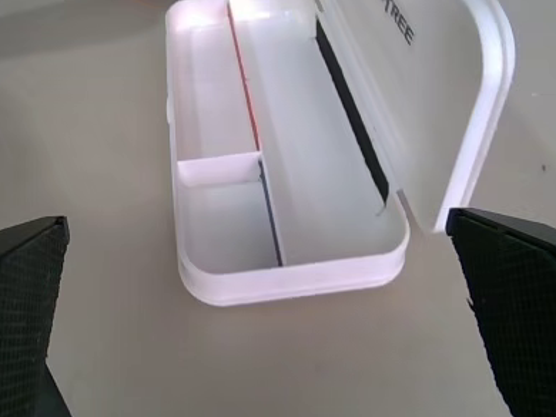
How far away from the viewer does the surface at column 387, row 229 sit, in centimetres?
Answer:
Its depth is about 23.1 centimetres.
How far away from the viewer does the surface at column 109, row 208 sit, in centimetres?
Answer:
Its depth is about 24.3 centimetres.
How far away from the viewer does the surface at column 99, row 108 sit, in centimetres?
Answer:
Its depth is about 28.9 centimetres.
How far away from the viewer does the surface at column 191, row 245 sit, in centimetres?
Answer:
Its depth is about 22.9 centimetres.
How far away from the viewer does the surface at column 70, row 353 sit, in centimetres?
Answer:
Its depth is about 19.7 centimetres.
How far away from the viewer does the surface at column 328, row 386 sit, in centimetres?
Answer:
Its depth is about 19.2 centimetres.
